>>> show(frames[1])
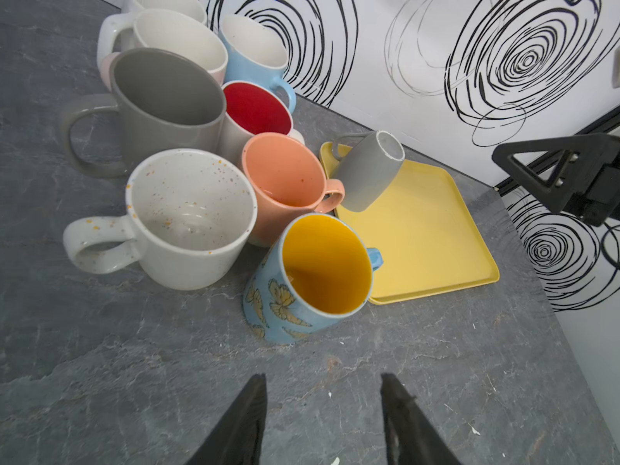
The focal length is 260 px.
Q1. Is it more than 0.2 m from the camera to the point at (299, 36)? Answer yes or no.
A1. Yes.

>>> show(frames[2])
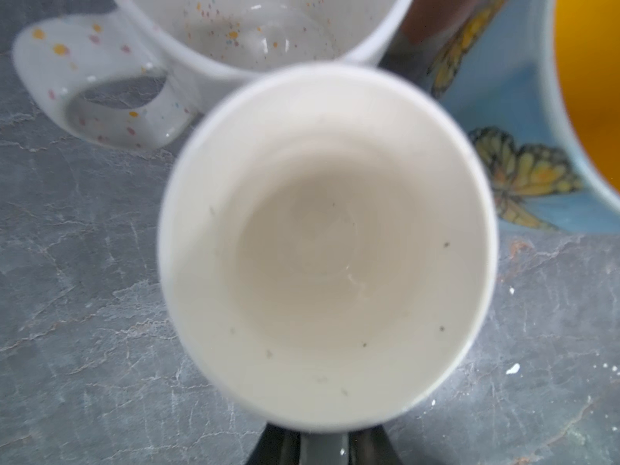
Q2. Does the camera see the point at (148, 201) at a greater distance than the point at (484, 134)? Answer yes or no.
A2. Yes.

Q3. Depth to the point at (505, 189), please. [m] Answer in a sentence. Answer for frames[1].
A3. The distance from the camera to the point at (505, 189) is 0.781 m.

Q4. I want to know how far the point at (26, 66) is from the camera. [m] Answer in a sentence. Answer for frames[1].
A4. From the look of it, the point at (26, 66) is 0.291 m from the camera.

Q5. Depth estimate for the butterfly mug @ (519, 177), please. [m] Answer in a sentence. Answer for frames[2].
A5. Measured from the camera, the butterfly mug @ (519, 177) is 0.067 m away.

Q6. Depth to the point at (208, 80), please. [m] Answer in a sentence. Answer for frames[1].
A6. The camera sees the point at (208, 80) at a depth of 0.239 m.

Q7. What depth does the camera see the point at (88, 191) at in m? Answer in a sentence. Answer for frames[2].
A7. The point at (88, 191) appears at a camera distance of 0.155 m.

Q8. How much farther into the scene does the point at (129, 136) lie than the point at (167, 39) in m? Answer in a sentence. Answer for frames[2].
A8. Along the depth axis, the point at (129, 136) lies beyond the point at (167, 39) by 0.037 m.

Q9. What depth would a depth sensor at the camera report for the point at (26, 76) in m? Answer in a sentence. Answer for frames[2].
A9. Along the camera's viewing axis, the point at (26, 76) is 0.073 m out.

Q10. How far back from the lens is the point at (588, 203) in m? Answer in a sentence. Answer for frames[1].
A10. The photo places the point at (588, 203) at a depth of 0.216 m.

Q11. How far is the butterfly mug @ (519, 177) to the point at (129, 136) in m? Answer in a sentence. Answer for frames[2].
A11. The vector from the butterfly mug @ (519, 177) to the point at (129, 136) has a length of 0.132 m.

